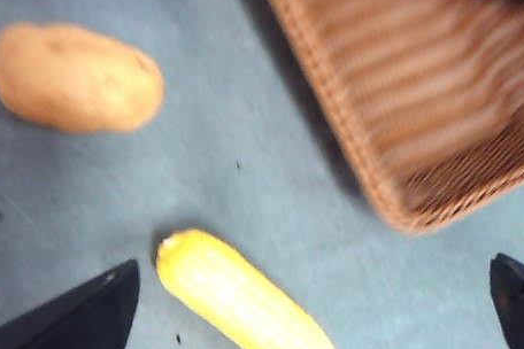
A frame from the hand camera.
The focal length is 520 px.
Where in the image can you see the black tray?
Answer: no black tray in this image
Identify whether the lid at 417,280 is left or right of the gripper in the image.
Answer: no lid visible
